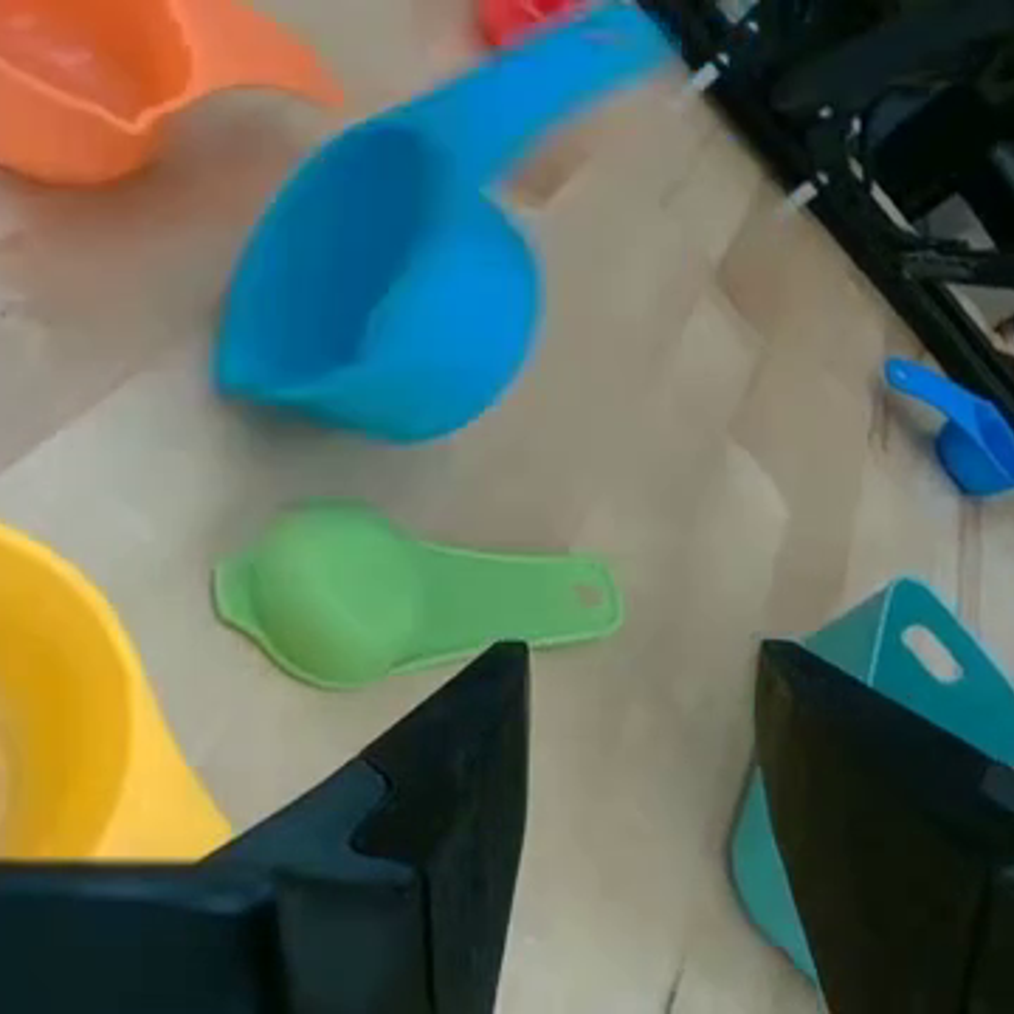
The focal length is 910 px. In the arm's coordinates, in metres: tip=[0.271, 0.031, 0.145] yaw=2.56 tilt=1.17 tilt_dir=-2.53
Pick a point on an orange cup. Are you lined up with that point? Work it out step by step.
Orange cup: at (80, 116)
Going straight down, the gripper lands at: (139, 936)
Error right in the image: about -0.089 m
Error up in the image: about 0.186 m
Image right, in the arm's axes = (cos(yaw), sin(yaw)) = (cos(2.56), sin(2.56)) = (-0.836, 0.549)
Image up, in the arm's axes = (-sin(yaw), cos(yaw)) = (-0.549, -0.836)
Move = error right * image right + error up * image up = -0.089 * (-0.836, 0.549) + 0.186 * (-0.549, -0.836) = (-0.028, -0.204) m
Goal = tip + move = (0.271, 0.031) + (-0.028, -0.204) = (0.243, -0.173) m
Length of the move = sqrt((-0.028)^2 + (-0.204)^2) = 0.206 m
Lined up (within 0.02 m)? 0.206 >= 0.02, so no
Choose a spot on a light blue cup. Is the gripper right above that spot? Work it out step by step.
Light blue cup: at (311, 361)
Going straight down, the gripper lands at: (139, 936)
Error right in the image: about -0.010 m (measured parallel to the ground, though from here the point appears right of the landing spot)
Error up in the image: about 0.143 m
Image right, in the arm's axes = (cos(yaw), sin(yaw)) = (cos(2.56), sin(2.56)) = (-0.836, 0.549)
Image up, in the arm's axes = (-sin(yaw), cos(yaw)) = (-0.549, -0.836)
Move = error right * image right + error up * image up = -0.010 * (-0.836, 0.549) + 0.143 * (-0.549, -0.836) = (-0.070, -0.125) m
Goal = tip + move = (0.271, 0.031) + (-0.070, -0.125) = (0.201, -0.094) m
Length of the move = sqrt((-0.070)^2 + (-0.125)^2) = 0.143 m
Lined up (within 0.02 m)? 0.143 >= 0.02, so no
